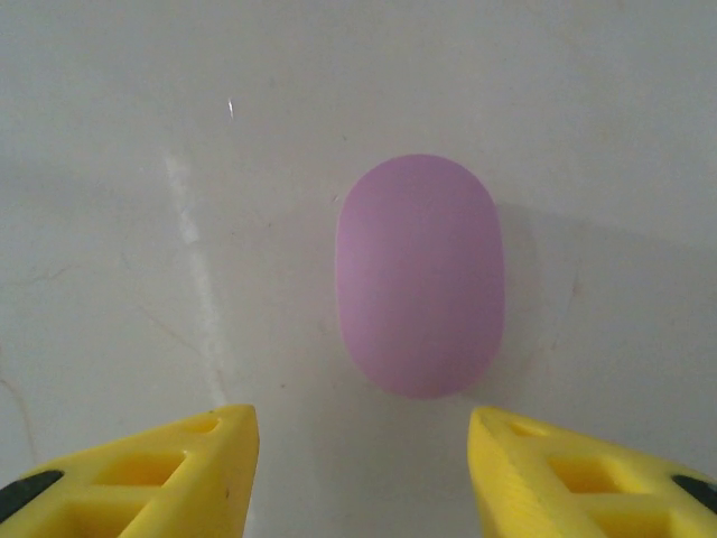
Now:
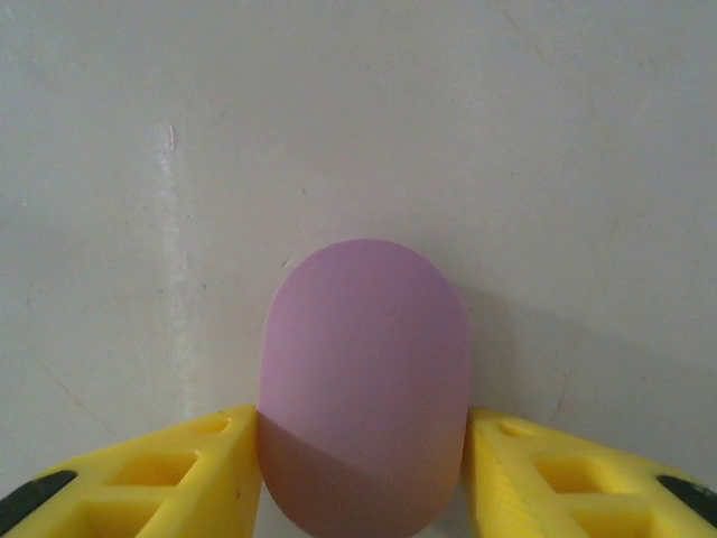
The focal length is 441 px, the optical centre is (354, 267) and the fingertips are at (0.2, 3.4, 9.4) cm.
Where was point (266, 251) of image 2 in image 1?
[318, 191]
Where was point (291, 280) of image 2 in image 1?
[348, 194]
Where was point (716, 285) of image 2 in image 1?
[695, 176]
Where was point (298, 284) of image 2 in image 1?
[354, 196]
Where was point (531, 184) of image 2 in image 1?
[530, 112]
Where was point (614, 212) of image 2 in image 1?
[602, 127]
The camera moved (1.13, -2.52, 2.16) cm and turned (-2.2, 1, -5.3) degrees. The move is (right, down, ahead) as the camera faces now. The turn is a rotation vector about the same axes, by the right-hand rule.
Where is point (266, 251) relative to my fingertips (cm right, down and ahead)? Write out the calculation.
In image 1: (318, 191)
Lens distortion: small
Without the rotation = (318, 191) rotated by (2.2, -1, 5.3) degrees = (318, 170)
Disparity in y = 170 - 251 = -81 px
Pixels from centre = 170 - 267 = -97 px
Depth = (focal length * move down - pixels from centre * move ahead) / disparity = (441 * (-2.52) - (-97) * 2.16) / (-81) = (-1111.32 - (-209.52)) / (-81) = -901.8 / (-81) = 11.1 cm
Right of the camera = (x - centre x) * depth / focal length = (266 - 354) * 11.1 / 441 = -2.2 cm
Down from the camera = (y - centre y) * depth / focal length = (251 - 267) * 11.1 / 441 = -0.4 cm
Offset = (right, down, depth) - fingertips = (-2.2, -0.4, 11.1) - (0.2, 3.4, 9.4) = (-2.4, -3.8, 1.7) cm
Would closing now pinch that exact spot? no
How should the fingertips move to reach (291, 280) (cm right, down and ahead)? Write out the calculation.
In image 1: (348, 194)
Lens distortion: small
Without the rotation = (348, 194) rotated by (2.2, -1, 5.3) degrees = (348, 176)
Disparity in y = 176 - 280 = -104 px
Pixels from centre = 176 - 267 = -91 px
Depth = (focal length * move down - pixels from centre * move ahead) / disparity = (441 * (-2.52) - (-91) * 2.16) / (-104) = (-1111.32 - (-196.56)) / (-104) = -914.76 / (-104) = 8.8 cm
Right of the camera = (x - centre x) * depth / focal length = (291 - 354) * 8.8 / 441 = -1.3 cm
Down from the camera = (y - centre y) * depth / focal length = (280 - 267) * 8.8 / 441 = 0.3 cm
Offset = (right, down, depth) - fingertips = (-1.3, 0.3, 8.8) - (0.2, 3.4, 9.4) = (-1.5, -3.1, -0.6) cm
Would closing now pinch that exact spot? no
